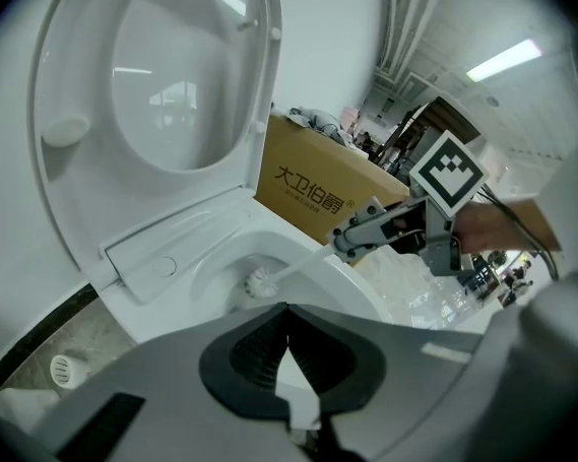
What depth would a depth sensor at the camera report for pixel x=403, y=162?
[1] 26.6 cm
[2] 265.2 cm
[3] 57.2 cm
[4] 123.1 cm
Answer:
2
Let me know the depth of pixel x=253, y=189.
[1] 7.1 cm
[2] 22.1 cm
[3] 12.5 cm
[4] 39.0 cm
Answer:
4
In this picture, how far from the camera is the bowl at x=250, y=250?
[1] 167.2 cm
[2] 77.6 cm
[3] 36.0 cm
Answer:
3
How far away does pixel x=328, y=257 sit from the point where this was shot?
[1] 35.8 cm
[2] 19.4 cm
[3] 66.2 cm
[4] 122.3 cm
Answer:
1
